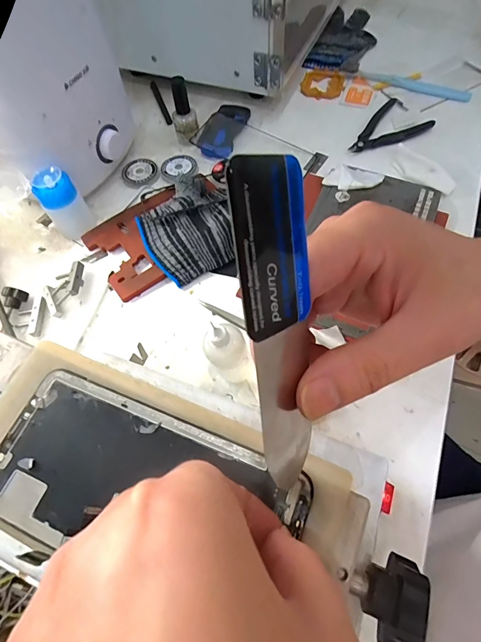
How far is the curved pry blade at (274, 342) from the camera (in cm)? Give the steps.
Edge pixels: (261, 155), (295, 483)
Physical size ≈ 11.5 cm
Size in pixels = √((295 − 261)² + (483 − 155)²) = 330 px
Focal length ≈ 360 px
Distance from the camera = focal length × physical size ÷ size in pixels = 360 × 11.5 ÷ 330 = 12.5 cm
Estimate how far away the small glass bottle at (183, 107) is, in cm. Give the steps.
Edge pixels: (176, 76), (188, 143)
Physical size ≈ 8.8 cm
Size in pixels = √((188 − 176)² + (143 − 76)²) = 68 px
Distance from the camera = focal length × physical size ÷ size in pixels = 360 × 8.8 ÷ 68 = 46.6 cm
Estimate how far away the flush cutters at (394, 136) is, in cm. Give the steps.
Edge pixels: (355, 152), (433, 119)
Physical size ≈ 11.1 cm
Size in pixels = √((433 − 355)² + (152 − 119)²) = 85 px
Distance from the camera = focal length × physical size ÷ size in pixels = 360 × 11.1 ÷ 85 = 47.0 cm
